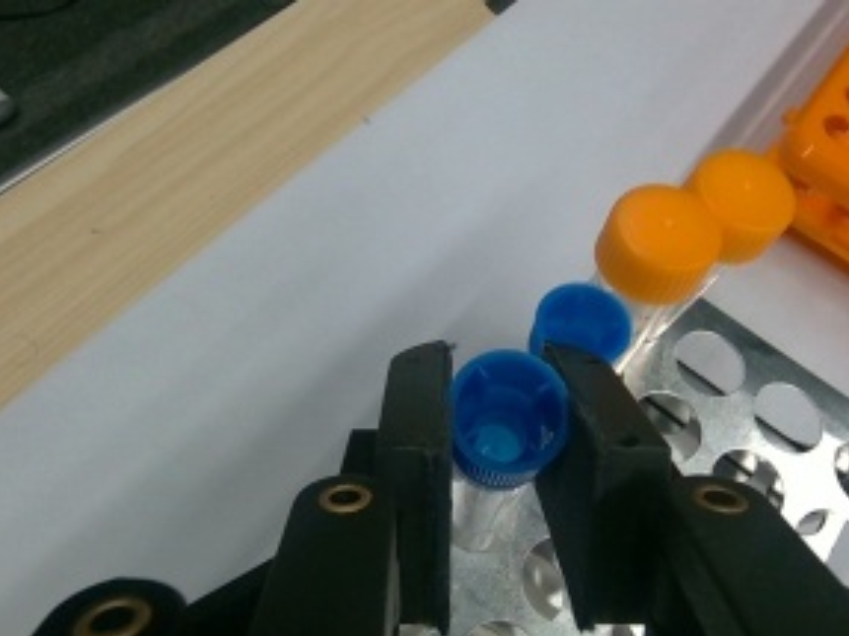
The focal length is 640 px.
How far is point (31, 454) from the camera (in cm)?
21.3
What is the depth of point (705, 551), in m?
0.063
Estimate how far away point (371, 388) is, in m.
0.235
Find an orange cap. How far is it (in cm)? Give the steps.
Pixel: (658, 244)
Opposite edges: (610, 211), (702, 276)
Span in the image = √((702 − 610)² + (276 − 211)²) = 113 px
Physical span ≈ 2.0 cm
Depth = focal length × physical span / span in the image = 640 × 2.0 / 113 = 11.3 cm
